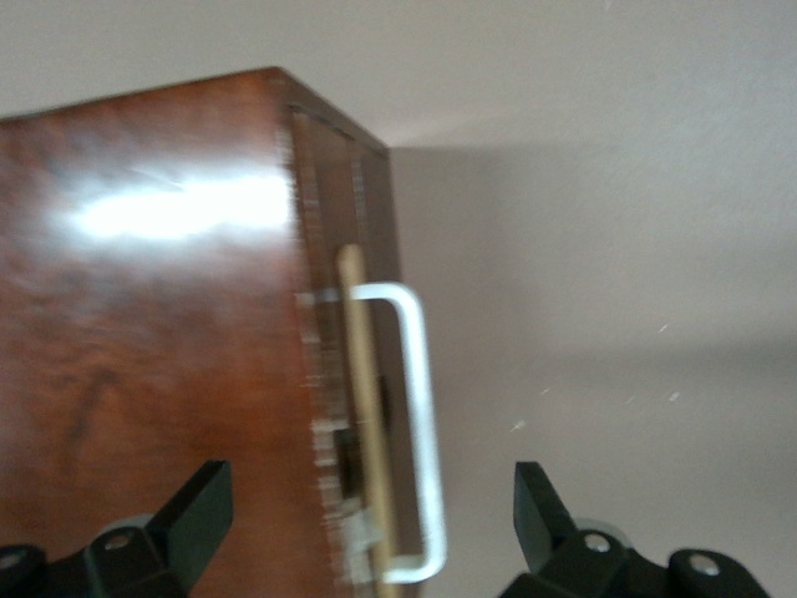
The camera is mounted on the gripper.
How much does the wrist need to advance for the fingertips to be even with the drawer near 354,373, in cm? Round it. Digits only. 8
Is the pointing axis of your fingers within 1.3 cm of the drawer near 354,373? no
